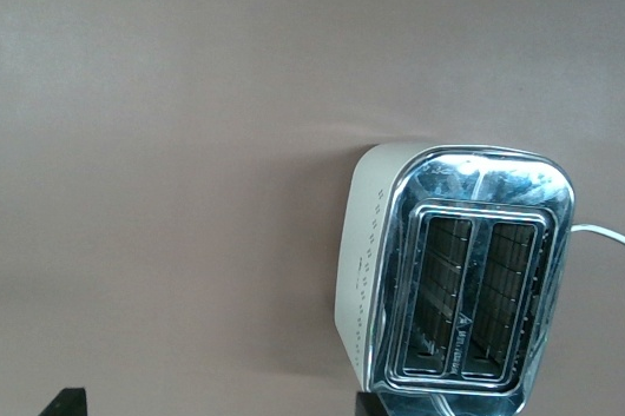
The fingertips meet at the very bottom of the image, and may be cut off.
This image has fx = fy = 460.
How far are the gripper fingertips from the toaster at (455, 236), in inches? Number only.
11.5
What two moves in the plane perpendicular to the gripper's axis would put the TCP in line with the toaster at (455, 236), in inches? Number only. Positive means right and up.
(7.2, 1.3)
